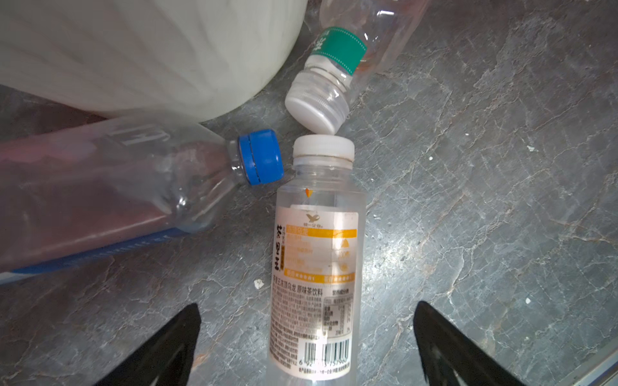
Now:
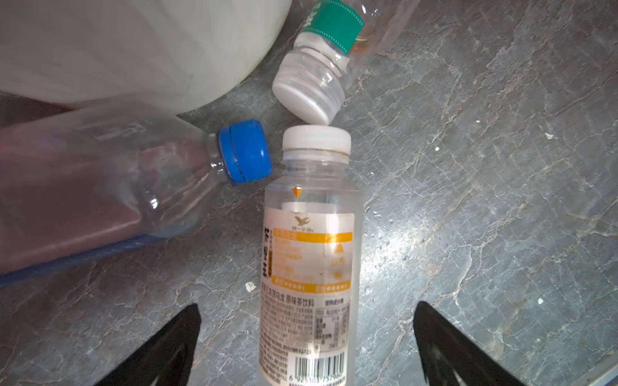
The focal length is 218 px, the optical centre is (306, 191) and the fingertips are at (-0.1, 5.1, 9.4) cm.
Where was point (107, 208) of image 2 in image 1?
[135, 206]
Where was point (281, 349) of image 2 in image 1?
[291, 335]
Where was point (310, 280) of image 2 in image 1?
[319, 271]
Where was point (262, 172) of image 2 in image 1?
[276, 175]
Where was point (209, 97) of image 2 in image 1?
[226, 108]
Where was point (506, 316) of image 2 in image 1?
[496, 314]
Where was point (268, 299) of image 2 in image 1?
[280, 290]
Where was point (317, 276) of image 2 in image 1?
[326, 268]
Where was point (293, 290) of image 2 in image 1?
[303, 280]
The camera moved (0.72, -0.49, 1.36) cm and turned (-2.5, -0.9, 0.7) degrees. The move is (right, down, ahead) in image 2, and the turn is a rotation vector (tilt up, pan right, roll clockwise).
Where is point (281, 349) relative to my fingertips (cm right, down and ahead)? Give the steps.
Same point in image 1: (291, 335)
Lens distortion: small
Corrected for the turn = (291, 335) rotated by (2.5, 0.9, -0.7) degrees = (296, 322)
Parallax in y = 322 - 349 = -27 px
Pixels from centre = 322 - 191 = 131 px
Depth = (focal length * move down - pixels from centre * move ahead) / parallax = (218 * (-0.49) - 131 * 1.36) / (-27) = (-106.82 - 178.16) / (-27) = -284.98 / (-27) = 10.6 cm
Right of the camera: about -1.2 cm
Down from the camera: about 7.2 cm
From the fingertips = (right, down, depth) - fingertips = (-1.2, 7.2, 10.6) - (-0.1, 5.1, 9.4) = (-1.1, 2.1, 1.2) cm
Is that point where the fingertips would close? no
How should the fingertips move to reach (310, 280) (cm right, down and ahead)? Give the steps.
Same point in image 1: (319, 271)
Lens distortion: small
Corrected for the turn = (319, 271) rotated by (2.5, 0.9, -0.7) degrees = (323, 260)
Parallax in y = 260 - 280 = -20 px
Pixels from centre = 260 - 191 = 69 px
Depth = (focal length * move down - pixels from centre * move ahead) / parallax = (218 * (-0.49) - 69 * 1.36) / (-20) = (-106.82 - 93.84) / (-20) = -200.66 / (-20) = 10.0 cm
Right of the camera: about 0.2 cm
Down from the camera: about 3.9 cm
From the fingertips = (right, down, depth) - fingertips = (0.2, 3.9, 10.0) - (-0.1, 5.1, 9.4) = (0.3, -1.2, 0.6) cm
Is that point where the fingertips would close? maybe
